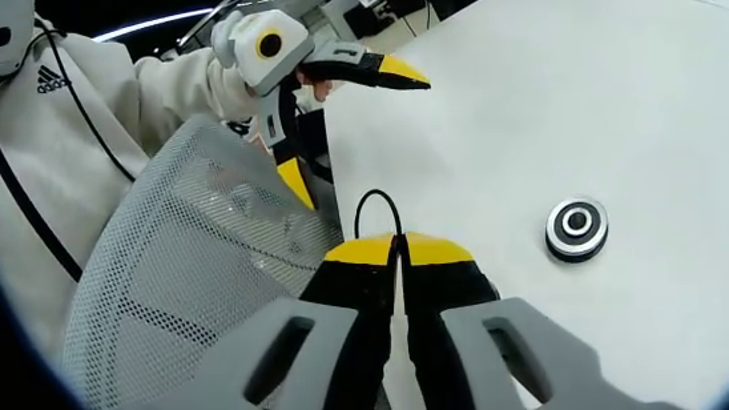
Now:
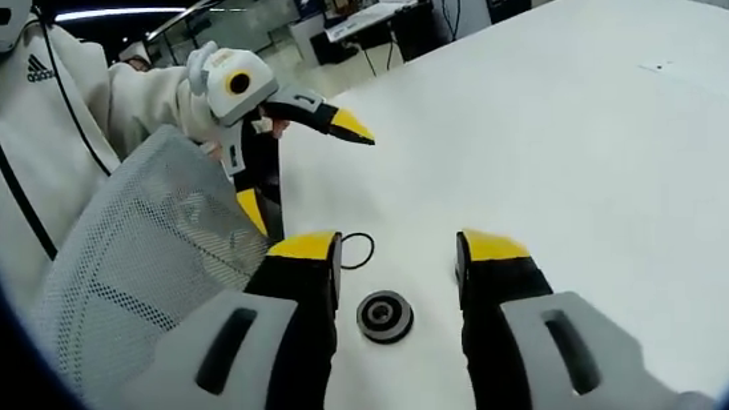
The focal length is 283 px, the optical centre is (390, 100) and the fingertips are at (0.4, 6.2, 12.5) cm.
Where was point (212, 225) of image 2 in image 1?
[260, 215]
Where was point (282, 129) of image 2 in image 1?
[326, 94]
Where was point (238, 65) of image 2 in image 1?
[266, 25]
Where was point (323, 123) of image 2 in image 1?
[370, 73]
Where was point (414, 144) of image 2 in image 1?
[471, 92]
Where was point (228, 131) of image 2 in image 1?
[264, 101]
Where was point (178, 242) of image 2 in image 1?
[220, 241]
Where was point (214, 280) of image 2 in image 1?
[266, 277]
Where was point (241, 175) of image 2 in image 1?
[281, 145]
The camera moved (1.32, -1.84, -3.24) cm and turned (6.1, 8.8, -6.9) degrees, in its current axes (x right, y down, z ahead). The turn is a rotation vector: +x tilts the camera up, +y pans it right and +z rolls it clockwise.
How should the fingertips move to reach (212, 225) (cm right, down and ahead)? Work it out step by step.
Match in image 1: (260, 215)
Lens distortion: too large to triangulate
Estimated depth ≈ 22.6 cm
Right of the camera ≈ -18.2 cm
Down from the camera ≈ 12.8 cm
Offset = (right, down, depth) − fingertips = (-18.2, 12.8, 22.6) − (0.4, 6.2, 12.5) = (-18.6, 6.6, 10.1) cm
Between the fingers? no
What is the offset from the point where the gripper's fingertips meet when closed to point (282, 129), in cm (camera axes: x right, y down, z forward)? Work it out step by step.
Match in image 1: (326, 94)
Lens distortion: too large to triangulate
Estimated depth ≈ 32.1 cm
Right of the camera ≈ -12.9 cm
Down from the camera ≈ 3.5 cm
Offset = (right, down, depth) − fingertips = (-12.9, 3.5, 32.1) − (0.4, 6.2, 12.5) = (-13.3, -2.7, 19.6) cm
Between the fingers? no
